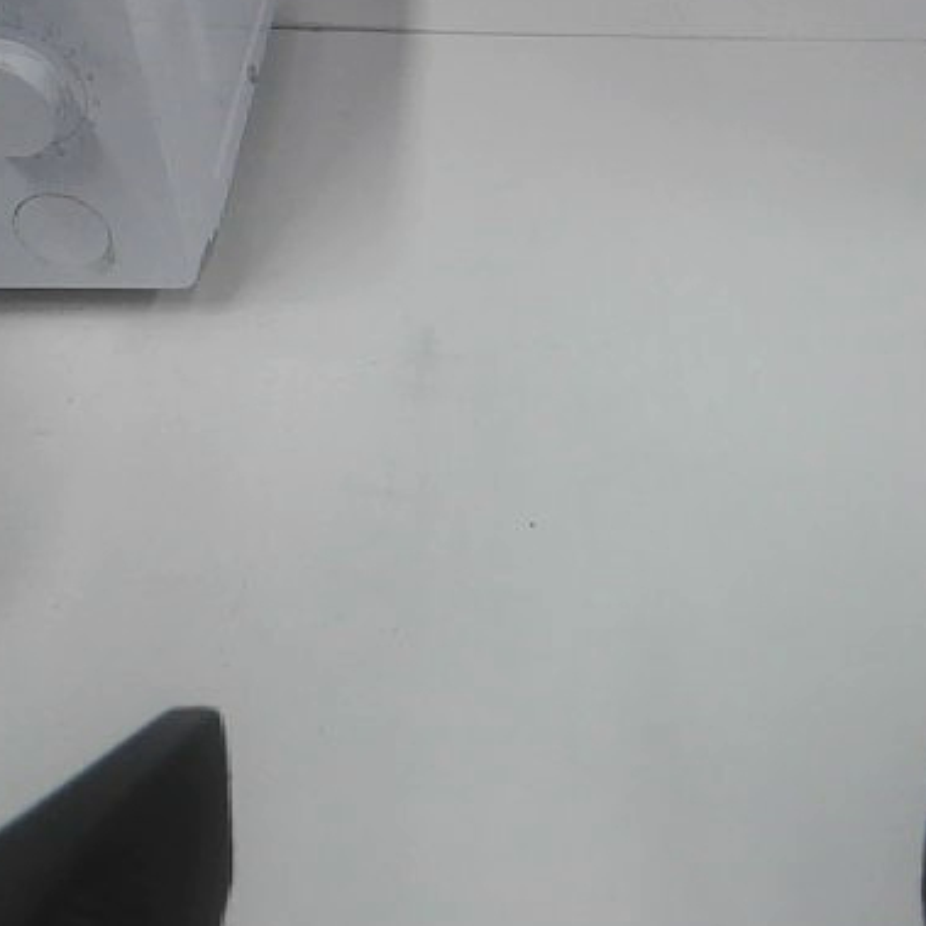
Q1. Q: in the gripper's frame, how should the end effector translate to align with the white knob at (13, 101) in inches? Roughly is fine.
A1. 7 left, 2 up

